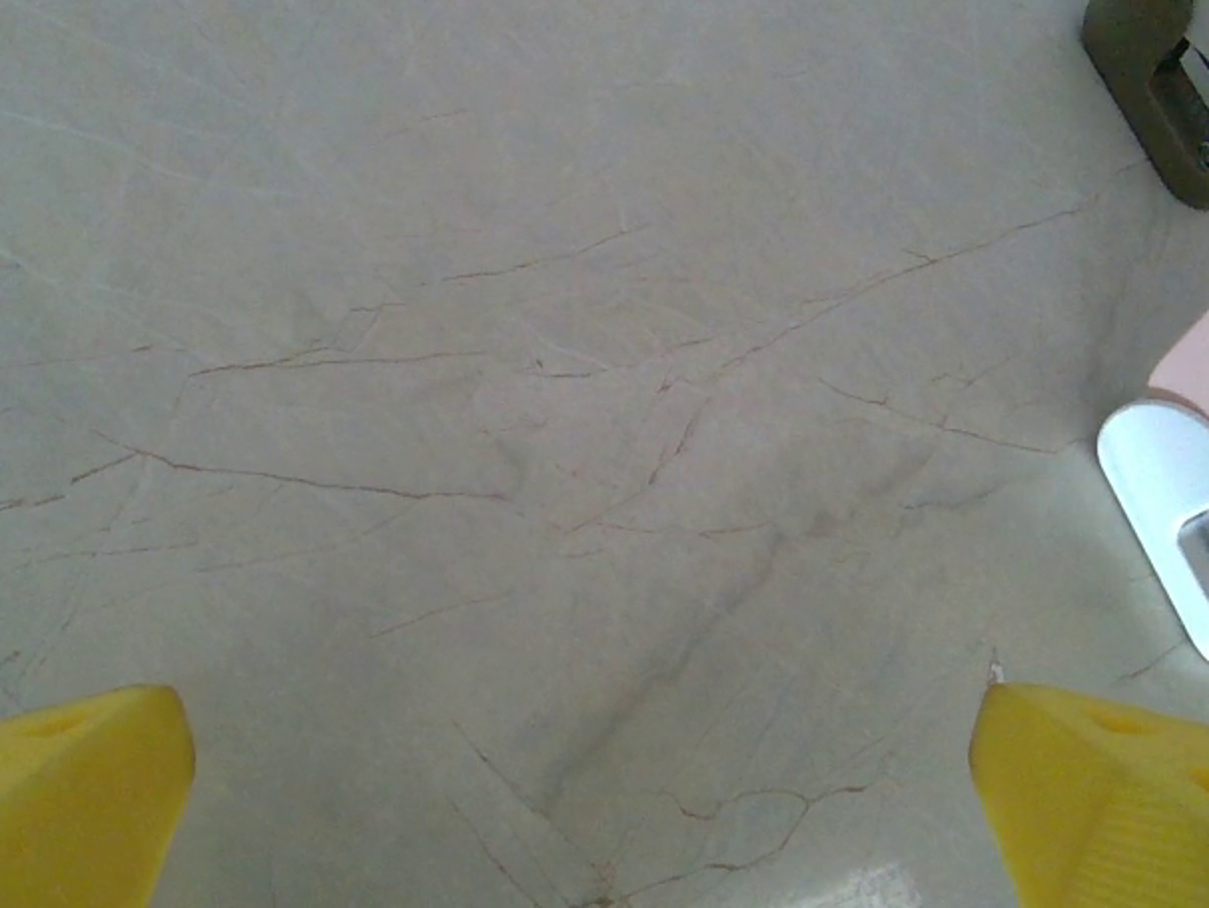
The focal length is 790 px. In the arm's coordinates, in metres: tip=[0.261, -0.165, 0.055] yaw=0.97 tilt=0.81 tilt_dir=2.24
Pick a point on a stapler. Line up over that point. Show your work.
Stapler: at (1170, 489)
Where the gripper would land: (510, 717)
Error right in the image ≈ 0.137 m
Error up in the image ≈ 0.042 m
Image right, in the arm's axes = (cos(yaw), sin(yaw)) = (cos(0.97), sin(0.97)) = (0.565, 0.825)
Image up, in the arm's axes = (-sin(yaw), cos(yaw)) = (-0.825, 0.565)
Move = error right × image right + error up × image up = 0.137 × (0.565, 0.825) + 0.042 × (-0.825, 0.565) = (0.043, 0.137) m
New position = tip + move = (0.261, -0.165) + (0.043, 0.137) = (0.304, -0.028) m
Distance to move = √(0.043² + 0.137²) = 0.144 m
Lined up already (within 0.02 m)? 0.144 ≥ 0.02, so no
